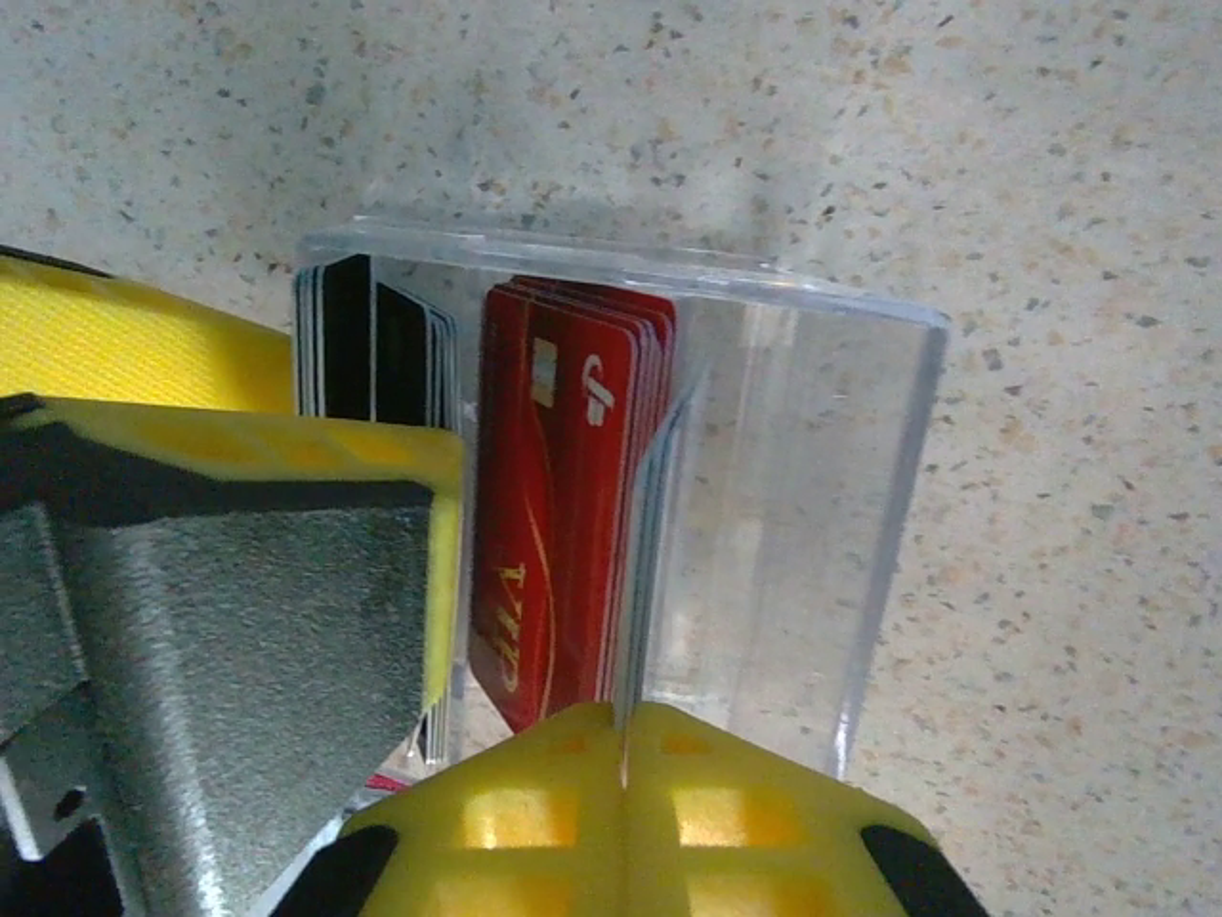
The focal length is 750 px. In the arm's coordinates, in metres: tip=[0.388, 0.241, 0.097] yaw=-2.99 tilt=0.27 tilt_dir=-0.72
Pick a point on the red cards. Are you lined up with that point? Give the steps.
Red cards: at (564, 516)
Going straight down, the gripper lands at: (686, 525)
Error right in the image ~ -0.017 m
Error up in the image ~ 0.018 m
Image right, in the arm's axes = (cos(yaw), sin(yaw)) = (cos(-2.99), sin(-2.99)) = (-0.989, -0.151)
Image up, in the arm's axes = (-sin(yaw), cos(yaw)) = (0.151, -0.989)
Move = error right * image right + error up * image up = -0.017 * (-0.989, -0.151) + 0.018 * (0.151, -0.989) = (0.020, -0.015) m
Target = tip + move = (0.388, 0.241) + (0.020, -0.015) = (0.408, 0.226) m
Distance to move = sqrt(0.020**2 + (-0.015)**2) = 0.025 m
Lined up (within 0.02 m)? 0.025 >= 0.02, so no
